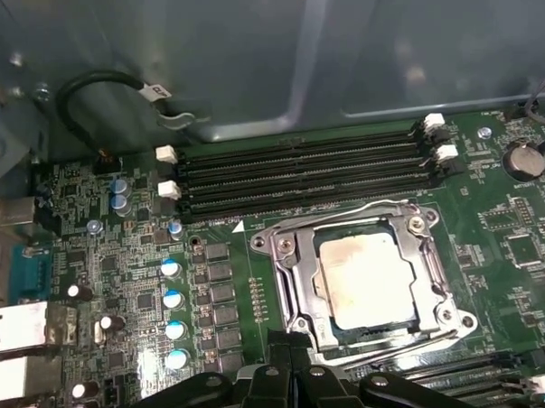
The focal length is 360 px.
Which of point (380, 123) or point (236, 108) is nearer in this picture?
point (236, 108)

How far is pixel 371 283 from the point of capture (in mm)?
174

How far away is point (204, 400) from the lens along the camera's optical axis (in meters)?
0.097

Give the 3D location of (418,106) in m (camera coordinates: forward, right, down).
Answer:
(0.217, 0.088, -0.058)

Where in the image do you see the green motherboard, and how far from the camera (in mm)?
(141,296), 171 mm

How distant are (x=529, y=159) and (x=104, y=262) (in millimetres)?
242

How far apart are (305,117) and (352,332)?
0.118 m

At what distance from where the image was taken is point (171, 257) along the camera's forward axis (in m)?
0.180

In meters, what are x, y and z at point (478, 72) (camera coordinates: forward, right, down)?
(0.196, 0.112, -0.072)

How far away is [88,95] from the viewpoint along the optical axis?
158 millimetres

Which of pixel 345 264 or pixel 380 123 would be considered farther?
pixel 380 123

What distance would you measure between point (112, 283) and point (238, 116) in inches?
4.30

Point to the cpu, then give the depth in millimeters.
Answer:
(370, 277), 175 millimeters

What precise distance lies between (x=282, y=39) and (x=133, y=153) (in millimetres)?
106

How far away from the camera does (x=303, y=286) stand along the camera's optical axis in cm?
17.3

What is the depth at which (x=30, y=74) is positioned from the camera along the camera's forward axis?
14.1 centimetres

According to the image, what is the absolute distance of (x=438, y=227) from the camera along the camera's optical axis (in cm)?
19.6

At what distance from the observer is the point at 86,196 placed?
19.1cm
